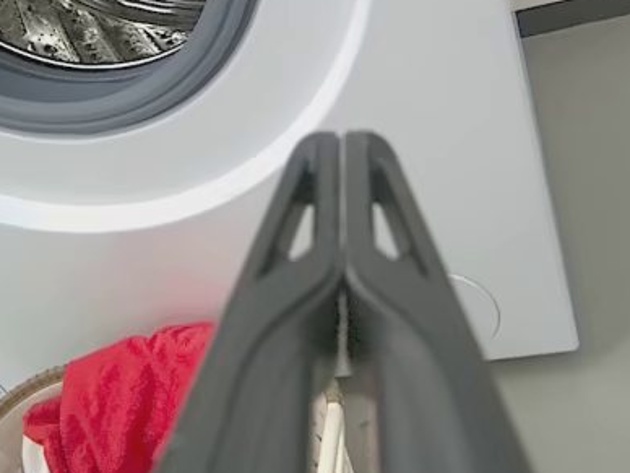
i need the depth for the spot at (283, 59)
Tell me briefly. Approximately 21.3 inches.
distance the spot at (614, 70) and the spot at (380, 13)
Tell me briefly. Straight line: 24.5 inches.
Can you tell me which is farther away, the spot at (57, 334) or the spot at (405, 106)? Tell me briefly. the spot at (57, 334)
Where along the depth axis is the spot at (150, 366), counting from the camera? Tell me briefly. 25.3 inches, roughly.
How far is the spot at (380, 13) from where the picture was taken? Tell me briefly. Approximately 19.3 inches.
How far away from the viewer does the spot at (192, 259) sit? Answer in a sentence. I'd say 25.8 inches.
